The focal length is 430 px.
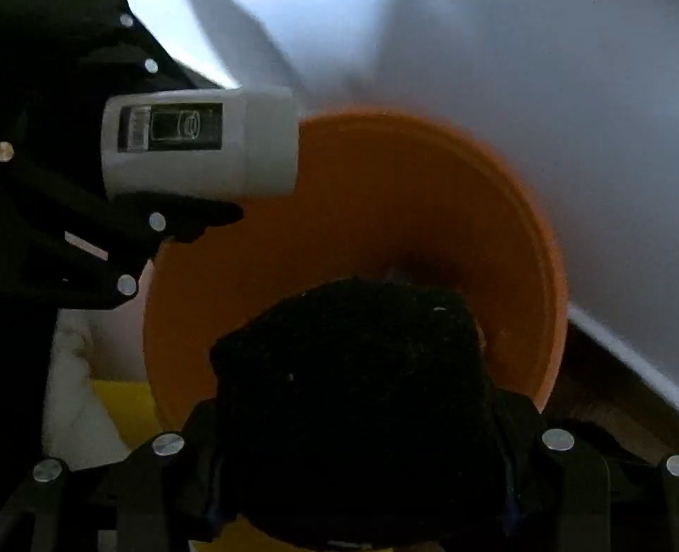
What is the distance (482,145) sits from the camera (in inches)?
8.43

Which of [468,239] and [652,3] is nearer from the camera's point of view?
[652,3]

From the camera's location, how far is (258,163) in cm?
15.0

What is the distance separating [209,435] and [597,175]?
0.204 m

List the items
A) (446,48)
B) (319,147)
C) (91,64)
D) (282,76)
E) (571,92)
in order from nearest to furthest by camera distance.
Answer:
(91,64)
(571,92)
(446,48)
(319,147)
(282,76)

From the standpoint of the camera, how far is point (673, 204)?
15.4 cm

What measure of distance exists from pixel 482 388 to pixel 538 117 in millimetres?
161

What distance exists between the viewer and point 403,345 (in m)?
0.083

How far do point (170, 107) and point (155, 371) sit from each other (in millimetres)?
157

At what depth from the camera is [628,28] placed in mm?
109

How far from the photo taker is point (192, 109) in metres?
0.141

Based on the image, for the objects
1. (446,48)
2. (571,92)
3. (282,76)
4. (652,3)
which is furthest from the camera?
(282,76)

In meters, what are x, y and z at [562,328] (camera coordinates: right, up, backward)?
(0.105, -0.026, -0.183)

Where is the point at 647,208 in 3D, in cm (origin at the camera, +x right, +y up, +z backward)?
(15.1, 3.2, -17.2)

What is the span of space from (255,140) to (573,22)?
0.129 m

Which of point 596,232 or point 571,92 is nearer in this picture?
point 571,92

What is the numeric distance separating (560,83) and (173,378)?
260mm

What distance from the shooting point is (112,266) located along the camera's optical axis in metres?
0.128

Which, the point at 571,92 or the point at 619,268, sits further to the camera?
the point at 619,268

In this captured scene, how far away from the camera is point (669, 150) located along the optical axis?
135mm

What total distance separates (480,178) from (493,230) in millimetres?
35

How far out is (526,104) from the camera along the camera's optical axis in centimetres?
18.5

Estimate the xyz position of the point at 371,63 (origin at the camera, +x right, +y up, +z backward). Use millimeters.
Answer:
(19, 134, -250)
